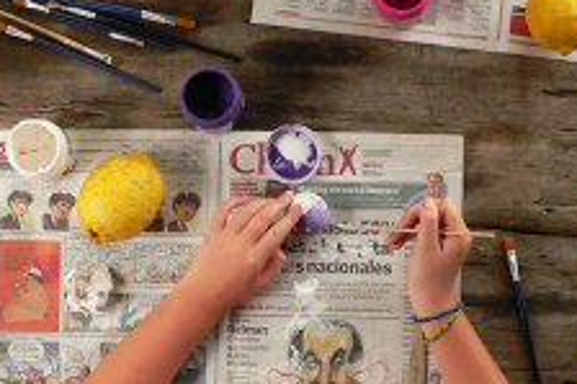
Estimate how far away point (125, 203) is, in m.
0.98
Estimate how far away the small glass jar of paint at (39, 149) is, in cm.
102.9
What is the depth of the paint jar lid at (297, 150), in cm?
105.4
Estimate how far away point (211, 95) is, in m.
1.03
